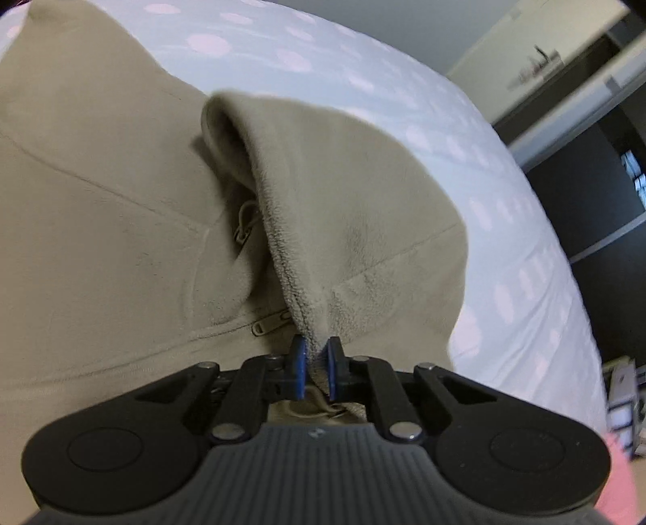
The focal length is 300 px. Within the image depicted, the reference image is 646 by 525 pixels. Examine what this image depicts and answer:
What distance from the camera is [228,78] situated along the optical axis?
0.320 metres

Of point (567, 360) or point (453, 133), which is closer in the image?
point (567, 360)

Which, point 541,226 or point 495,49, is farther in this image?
point 495,49

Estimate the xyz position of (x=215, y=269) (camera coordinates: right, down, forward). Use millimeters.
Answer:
(-58, -3, 164)

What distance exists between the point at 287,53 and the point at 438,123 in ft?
1.227

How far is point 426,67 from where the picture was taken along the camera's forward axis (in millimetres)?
894

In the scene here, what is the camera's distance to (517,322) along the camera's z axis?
16.23 inches

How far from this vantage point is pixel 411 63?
794 millimetres

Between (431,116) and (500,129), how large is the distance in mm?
1359

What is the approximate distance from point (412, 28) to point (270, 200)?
199.1cm

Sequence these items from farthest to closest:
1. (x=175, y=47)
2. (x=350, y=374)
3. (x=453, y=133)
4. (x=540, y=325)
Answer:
(x=453, y=133) → (x=540, y=325) → (x=175, y=47) → (x=350, y=374)

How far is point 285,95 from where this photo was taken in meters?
0.356

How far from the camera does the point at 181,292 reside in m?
0.151

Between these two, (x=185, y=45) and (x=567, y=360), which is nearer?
(x=185, y=45)

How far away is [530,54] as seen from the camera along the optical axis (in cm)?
108.3

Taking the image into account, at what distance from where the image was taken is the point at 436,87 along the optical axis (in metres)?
0.789

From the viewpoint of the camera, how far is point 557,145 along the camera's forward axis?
133.1 centimetres

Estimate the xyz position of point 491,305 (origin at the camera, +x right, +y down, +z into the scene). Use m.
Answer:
(0.250, 0.045, 0.388)

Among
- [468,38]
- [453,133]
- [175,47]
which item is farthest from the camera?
[468,38]

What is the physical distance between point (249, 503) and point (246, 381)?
46 mm

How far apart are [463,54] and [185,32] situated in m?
2.143

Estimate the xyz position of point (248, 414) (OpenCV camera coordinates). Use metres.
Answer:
(-0.016, 0.032, 0.063)
